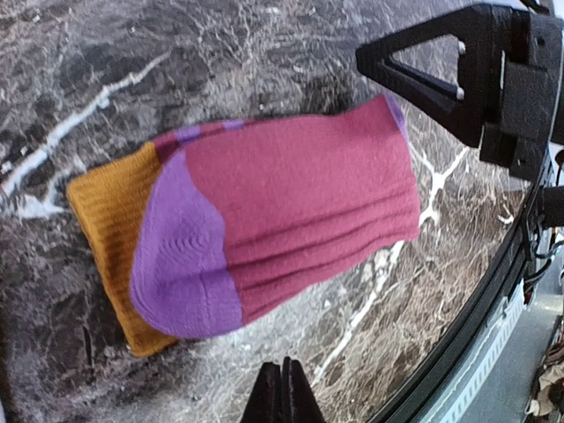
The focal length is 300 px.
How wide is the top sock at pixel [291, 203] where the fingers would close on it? 7.6 centimeters
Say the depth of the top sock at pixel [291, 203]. 12.6 centimeters
